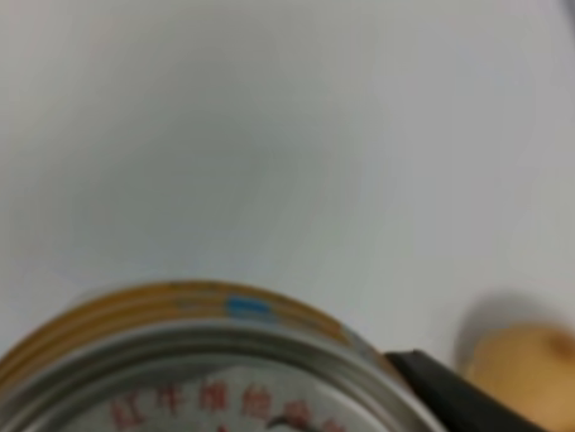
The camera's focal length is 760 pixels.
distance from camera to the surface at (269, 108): 32.2 centimeters.
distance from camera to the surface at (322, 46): 33.2 centimeters.
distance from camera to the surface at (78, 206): 29.4 centimeters.
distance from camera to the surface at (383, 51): 34.0 centimeters.
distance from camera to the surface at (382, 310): 32.2 centimeters.
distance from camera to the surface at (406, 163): 33.6 centimeters.
